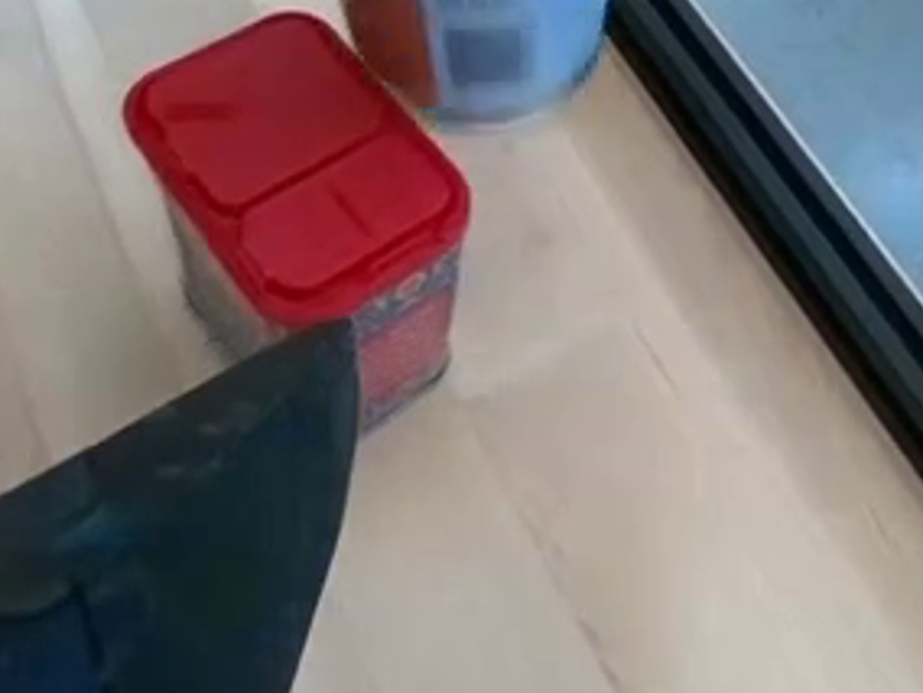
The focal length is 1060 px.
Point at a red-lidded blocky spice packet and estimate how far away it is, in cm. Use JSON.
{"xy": [297, 239], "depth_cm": 19.8}
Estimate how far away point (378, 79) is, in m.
0.22
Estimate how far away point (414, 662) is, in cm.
23.8
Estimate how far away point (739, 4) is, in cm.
166.6
